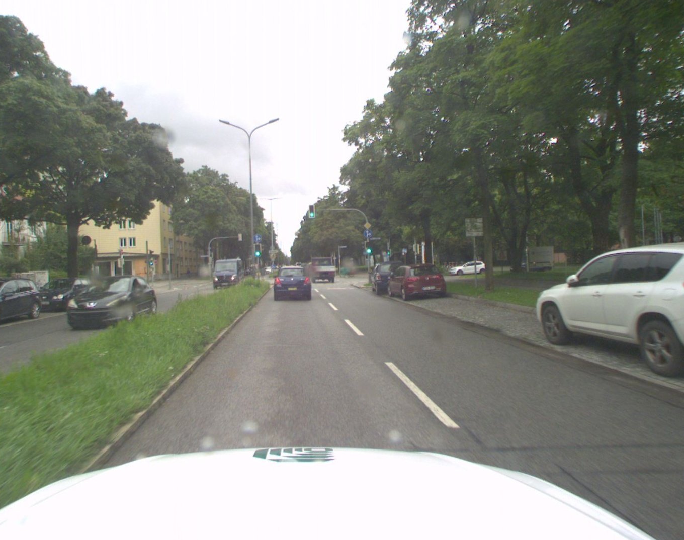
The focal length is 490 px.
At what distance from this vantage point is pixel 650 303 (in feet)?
22.8

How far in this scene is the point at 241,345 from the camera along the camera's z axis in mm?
9187

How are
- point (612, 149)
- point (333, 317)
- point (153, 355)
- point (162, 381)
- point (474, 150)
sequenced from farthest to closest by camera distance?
point (612, 149) > point (474, 150) > point (333, 317) > point (153, 355) > point (162, 381)

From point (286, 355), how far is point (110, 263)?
7304 cm

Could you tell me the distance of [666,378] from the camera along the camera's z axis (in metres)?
6.70

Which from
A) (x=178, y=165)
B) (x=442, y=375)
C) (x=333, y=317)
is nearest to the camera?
(x=442, y=375)

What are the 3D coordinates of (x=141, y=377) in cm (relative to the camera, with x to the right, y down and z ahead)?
(-232, 121, 535)

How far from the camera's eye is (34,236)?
41.2 m

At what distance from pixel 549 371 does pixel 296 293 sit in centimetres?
1432

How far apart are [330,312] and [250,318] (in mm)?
2746

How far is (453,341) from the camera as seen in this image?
975 centimetres

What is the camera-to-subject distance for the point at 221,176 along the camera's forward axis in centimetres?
7767

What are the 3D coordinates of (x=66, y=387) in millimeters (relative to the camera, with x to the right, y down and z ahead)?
(-2863, 1204, 4761)

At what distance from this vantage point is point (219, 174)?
7786 cm

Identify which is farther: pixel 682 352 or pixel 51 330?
pixel 51 330

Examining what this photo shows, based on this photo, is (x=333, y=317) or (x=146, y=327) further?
(x=333, y=317)

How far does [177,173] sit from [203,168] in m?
47.2

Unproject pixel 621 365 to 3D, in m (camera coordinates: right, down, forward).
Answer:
(3.91, 1.34, 7.49)

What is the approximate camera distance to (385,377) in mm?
6715

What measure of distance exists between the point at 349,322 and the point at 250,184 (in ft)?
66.0

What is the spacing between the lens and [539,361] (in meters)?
7.86

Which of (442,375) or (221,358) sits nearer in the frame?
(442,375)

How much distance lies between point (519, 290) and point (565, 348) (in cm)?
1080
